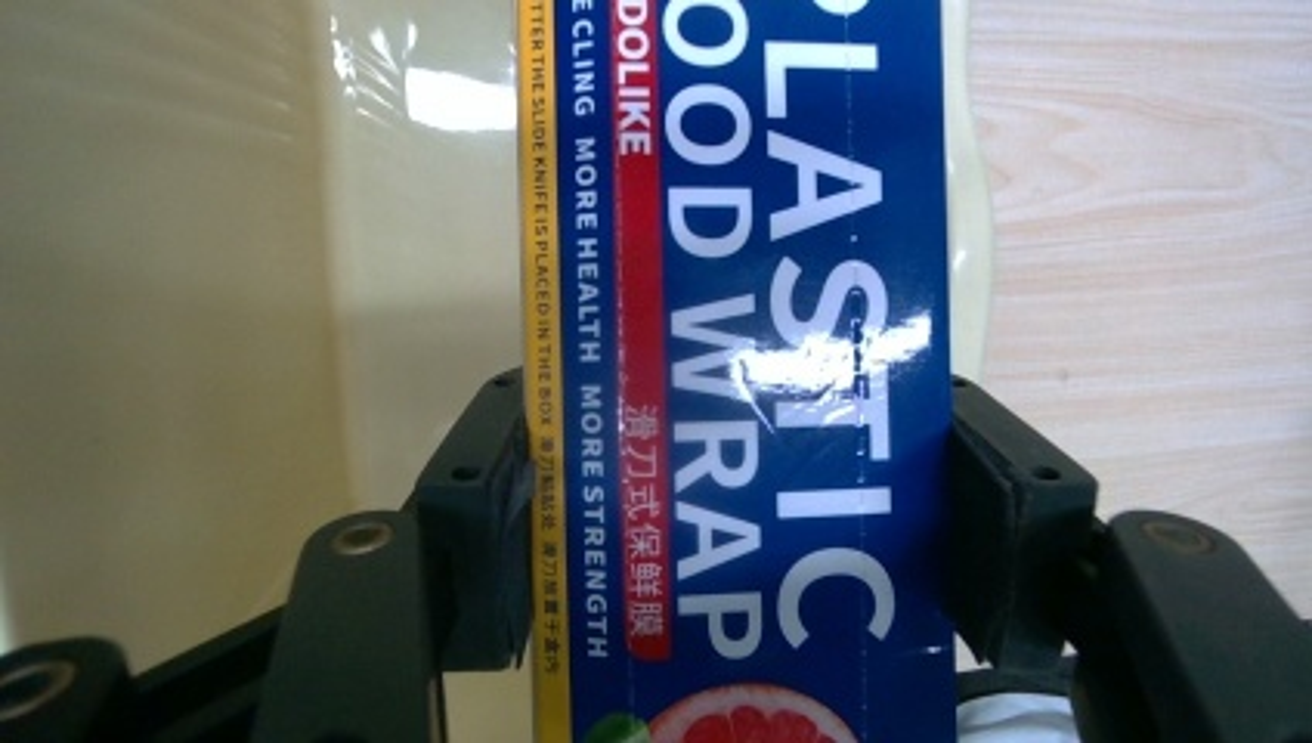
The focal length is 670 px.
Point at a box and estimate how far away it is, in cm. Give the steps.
Position in the image: (734, 208)
Edge pixels: (527, 375), (948, 367)
Size in the image = √((948 - 527)² + (375 - 367)²) = 421 px
Real size ≈ 5.3 cm
Distance = focal length · real size / size in the image = 670 · 5.3 / 421 = 8.4 cm
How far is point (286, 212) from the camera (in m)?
0.20
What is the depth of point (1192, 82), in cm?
27.9
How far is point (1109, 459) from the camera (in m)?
0.32
